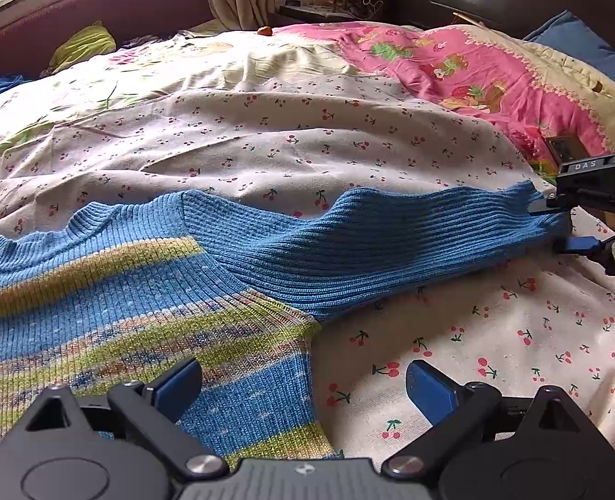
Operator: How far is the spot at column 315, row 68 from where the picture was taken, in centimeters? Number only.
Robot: 56.1
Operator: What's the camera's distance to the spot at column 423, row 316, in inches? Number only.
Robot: 8.9
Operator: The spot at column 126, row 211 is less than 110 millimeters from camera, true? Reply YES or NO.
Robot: NO.
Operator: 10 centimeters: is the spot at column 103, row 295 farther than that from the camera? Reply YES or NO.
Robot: YES.
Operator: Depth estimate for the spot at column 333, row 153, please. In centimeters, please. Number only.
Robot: 36.3
